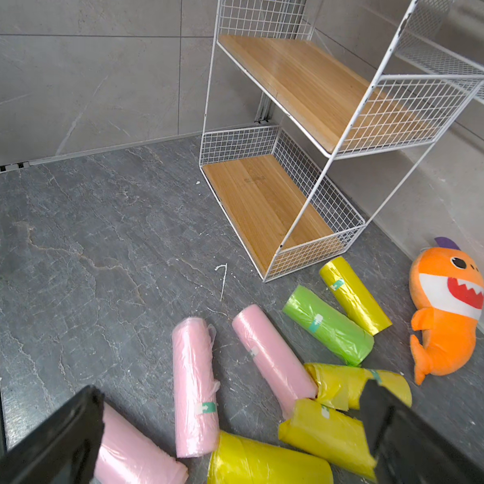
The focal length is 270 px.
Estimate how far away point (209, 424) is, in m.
0.30
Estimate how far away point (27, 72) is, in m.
0.48
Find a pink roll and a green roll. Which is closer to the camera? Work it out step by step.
Pink roll: pixel (281, 368), depth ≈ 35.3 cm
Green roll: pixel (343, 336), depth ≈ 39.7 cm
Comparison: 35.3 < 39.7
Answer: pink roll
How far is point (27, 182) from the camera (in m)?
0.49
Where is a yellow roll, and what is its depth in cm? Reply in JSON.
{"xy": [354, 296], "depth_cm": 44.5}
